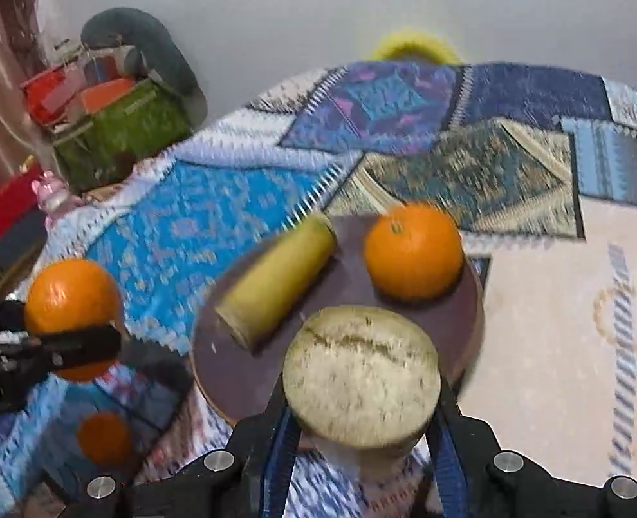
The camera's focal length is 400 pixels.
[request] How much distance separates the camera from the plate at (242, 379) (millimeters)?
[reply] Around 242 mm
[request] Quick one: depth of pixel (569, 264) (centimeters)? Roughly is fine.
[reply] Around 25 cm
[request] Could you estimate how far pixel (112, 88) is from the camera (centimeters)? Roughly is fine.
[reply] Around 130 cm
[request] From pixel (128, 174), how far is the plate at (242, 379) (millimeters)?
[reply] Around 1084 mm
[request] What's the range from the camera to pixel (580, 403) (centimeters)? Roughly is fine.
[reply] Around 18 cm
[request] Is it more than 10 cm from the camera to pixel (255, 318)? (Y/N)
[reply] Y
